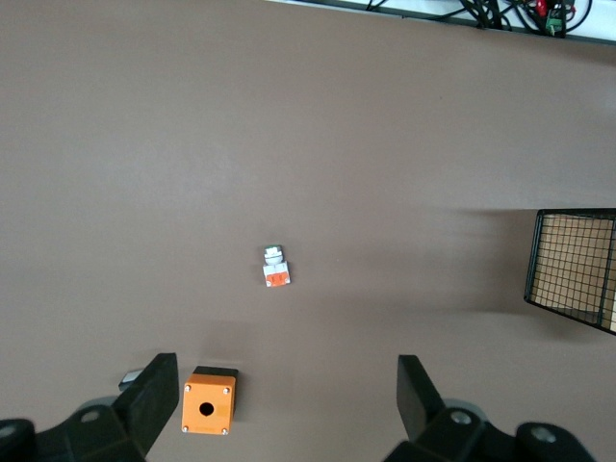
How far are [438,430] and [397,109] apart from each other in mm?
574

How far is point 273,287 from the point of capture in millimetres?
613

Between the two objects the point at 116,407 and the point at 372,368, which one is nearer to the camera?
the point at 116,407

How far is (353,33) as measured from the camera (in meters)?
0.592

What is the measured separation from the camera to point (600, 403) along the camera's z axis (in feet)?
2.116

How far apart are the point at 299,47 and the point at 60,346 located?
0.619 metres

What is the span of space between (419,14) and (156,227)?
0.544 metres

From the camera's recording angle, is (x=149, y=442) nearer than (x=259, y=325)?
Yes

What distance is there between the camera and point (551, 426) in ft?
0.318

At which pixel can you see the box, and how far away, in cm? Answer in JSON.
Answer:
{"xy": [208, 406], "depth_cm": 56.6}

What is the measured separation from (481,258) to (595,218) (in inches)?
6.56

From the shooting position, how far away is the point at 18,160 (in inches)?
22.96

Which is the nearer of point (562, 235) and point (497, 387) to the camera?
point (562, 235)

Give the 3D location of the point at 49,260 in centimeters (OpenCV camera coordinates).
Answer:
(-42.0, 4.1, 59.4)

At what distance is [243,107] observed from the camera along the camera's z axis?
0.592 metres

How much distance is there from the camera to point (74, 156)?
58.6cm

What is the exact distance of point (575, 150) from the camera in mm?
616

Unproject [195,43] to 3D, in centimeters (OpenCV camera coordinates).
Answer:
(-18.1, -30.1, 58.3)
